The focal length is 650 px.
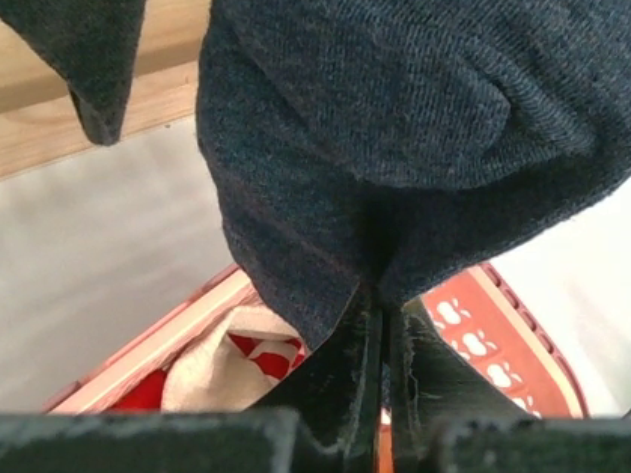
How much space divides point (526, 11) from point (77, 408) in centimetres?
20.9

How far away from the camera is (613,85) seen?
88 millimetres

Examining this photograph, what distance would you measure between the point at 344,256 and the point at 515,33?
0.061 m

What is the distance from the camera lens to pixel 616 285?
2.012ft

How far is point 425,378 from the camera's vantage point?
88 millimetres

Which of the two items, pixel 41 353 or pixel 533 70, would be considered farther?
pixel 41 353

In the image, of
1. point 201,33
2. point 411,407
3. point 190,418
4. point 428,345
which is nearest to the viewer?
point 190,418

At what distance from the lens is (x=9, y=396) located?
1.253 feet

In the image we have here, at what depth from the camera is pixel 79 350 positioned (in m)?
0.404

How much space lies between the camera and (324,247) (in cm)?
13.6

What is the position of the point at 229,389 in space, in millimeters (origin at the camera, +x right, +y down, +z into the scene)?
(-45, 83, 361)

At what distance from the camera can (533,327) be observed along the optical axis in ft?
1.067

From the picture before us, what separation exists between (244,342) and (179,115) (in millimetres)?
178

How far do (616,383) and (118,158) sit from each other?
1.529 ft

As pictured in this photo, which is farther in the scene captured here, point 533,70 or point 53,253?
point 53,253

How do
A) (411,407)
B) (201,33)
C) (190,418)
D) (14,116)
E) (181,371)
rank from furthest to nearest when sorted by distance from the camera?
(201,33)
(14,116)
(181,371)
(411,407)
(190,418)

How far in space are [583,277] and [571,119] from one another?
551 millimetres

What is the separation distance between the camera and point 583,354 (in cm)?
56.4

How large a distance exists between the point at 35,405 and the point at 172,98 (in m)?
0.205

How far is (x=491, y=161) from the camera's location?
103 mm

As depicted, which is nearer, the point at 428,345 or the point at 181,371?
the point at 428,345

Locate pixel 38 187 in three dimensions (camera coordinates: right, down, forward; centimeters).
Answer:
(-17.1, -3.1, 42.5)

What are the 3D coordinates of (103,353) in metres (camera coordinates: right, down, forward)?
(-0.125, 0.070, 0.408)
